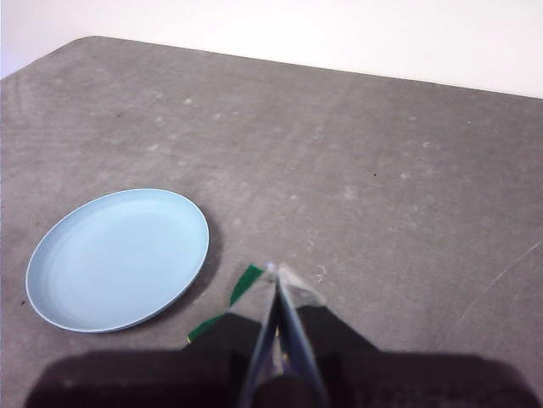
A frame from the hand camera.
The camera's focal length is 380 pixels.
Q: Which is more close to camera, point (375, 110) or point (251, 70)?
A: point (375, 110)
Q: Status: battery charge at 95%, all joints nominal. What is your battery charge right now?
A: 95%
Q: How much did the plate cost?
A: I can't tell from the photo.
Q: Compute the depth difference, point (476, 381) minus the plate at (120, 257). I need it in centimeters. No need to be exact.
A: -40
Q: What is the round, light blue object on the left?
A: It is a plate.
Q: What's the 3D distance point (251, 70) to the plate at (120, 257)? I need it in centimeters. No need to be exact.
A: 49
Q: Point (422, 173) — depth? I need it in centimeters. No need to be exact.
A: 54
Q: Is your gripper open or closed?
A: It looks closed.
